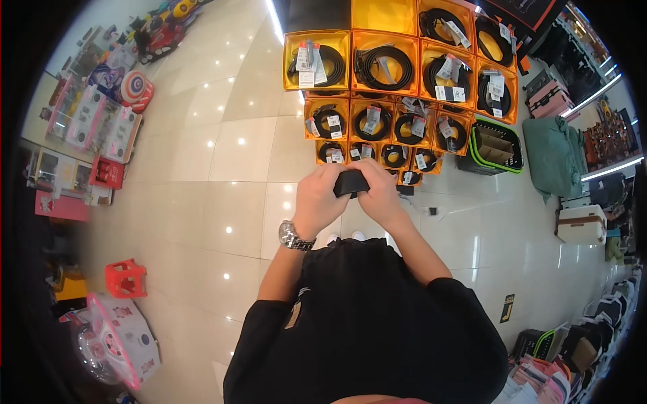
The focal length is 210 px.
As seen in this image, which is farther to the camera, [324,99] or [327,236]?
[327,236]

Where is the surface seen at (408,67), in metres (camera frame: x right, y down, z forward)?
(0.172, -0.319, 0.358)

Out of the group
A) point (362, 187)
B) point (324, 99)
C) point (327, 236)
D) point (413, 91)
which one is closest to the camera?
point (362, 187)

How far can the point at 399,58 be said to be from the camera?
0.35 m

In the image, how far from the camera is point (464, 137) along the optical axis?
0.62 meters

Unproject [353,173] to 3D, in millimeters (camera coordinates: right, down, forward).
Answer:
(36, -60, 335)

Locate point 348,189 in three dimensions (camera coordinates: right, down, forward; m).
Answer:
(0.027, -0.034, 0.333)

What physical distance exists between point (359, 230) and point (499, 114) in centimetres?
121.4

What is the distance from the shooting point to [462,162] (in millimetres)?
1393

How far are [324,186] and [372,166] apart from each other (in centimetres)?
8.6

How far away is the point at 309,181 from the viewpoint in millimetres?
326

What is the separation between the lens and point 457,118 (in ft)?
1.95

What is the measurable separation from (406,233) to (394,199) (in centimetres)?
6.9

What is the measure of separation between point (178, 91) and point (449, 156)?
3.20 meters

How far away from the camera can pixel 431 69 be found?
0.35m

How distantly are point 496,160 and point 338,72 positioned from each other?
4.811 ft

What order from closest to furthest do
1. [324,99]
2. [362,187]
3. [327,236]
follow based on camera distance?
1. [362,187]
2. [324,99]
3. [327,236]

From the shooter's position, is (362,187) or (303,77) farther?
(303,77)

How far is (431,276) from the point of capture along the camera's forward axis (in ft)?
1.21

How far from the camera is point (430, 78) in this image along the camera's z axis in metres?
0.36

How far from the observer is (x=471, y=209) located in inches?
58.43

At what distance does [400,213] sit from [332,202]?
4.87 inches

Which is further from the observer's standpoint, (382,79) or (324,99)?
(324,99)
